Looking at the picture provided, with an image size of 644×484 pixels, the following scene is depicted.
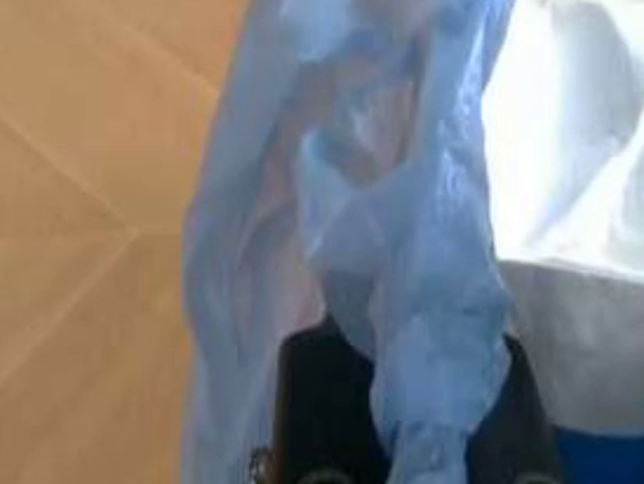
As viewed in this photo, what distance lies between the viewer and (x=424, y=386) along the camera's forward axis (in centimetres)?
10.4

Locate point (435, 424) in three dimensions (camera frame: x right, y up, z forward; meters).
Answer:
(0.015, -0.019, 0.102)

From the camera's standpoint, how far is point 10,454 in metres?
0.50

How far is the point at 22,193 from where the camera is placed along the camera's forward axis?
24.08 inches

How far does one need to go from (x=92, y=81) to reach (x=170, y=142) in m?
0.09

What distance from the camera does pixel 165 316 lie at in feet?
1.86

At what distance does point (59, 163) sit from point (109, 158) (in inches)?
1.56

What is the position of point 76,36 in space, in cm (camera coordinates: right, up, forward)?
(-22.8, 14.2, 71.8)

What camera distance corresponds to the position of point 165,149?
2.146 feet

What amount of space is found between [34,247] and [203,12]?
26.3 centimetres

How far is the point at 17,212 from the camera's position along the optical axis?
1.974ft

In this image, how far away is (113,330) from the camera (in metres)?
0.56

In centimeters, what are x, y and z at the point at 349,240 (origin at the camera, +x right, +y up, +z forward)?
(0.4, 0.0, 12.0)

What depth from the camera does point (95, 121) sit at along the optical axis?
0.66 m

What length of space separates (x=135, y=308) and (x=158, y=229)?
6.2 cm

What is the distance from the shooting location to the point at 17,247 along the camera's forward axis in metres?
0.58
